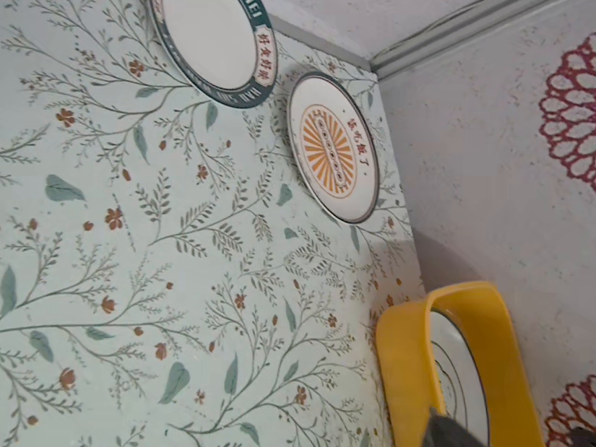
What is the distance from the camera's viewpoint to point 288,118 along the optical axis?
0.537m

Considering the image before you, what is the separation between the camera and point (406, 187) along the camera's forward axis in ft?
2.731

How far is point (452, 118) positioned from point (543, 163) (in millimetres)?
134

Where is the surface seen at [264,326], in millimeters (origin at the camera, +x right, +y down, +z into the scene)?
(-36, 88, 463)

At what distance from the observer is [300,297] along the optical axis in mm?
513

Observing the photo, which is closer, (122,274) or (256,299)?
(122,274)

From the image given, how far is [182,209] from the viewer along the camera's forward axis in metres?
0.409

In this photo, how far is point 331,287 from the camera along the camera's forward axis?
56.2 centimetres

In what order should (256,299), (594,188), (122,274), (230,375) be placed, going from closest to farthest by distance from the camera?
(122,274), (230,375), (256,299), (594,188)

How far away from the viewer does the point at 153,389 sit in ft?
1.162

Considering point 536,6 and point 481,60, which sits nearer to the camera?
point 536,6

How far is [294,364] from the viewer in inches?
19.15

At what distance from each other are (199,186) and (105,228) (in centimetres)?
10.7

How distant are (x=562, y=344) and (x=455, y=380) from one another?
0.143 meters

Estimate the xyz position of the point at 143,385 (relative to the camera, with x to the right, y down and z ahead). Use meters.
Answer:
(-0.114, 0.109, 0.348)

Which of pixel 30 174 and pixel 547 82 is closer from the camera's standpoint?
pixel 30 174

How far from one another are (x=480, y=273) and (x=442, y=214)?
0.302 ft

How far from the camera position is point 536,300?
73.1cm

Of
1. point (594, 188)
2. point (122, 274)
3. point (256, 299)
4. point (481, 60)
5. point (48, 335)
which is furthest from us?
point (481, 60)

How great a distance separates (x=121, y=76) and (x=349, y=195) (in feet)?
1.076

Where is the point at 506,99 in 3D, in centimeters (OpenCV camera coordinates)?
(28.2, -16.8, 74.7)

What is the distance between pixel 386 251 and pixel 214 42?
0.345m

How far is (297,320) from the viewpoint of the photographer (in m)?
0.502
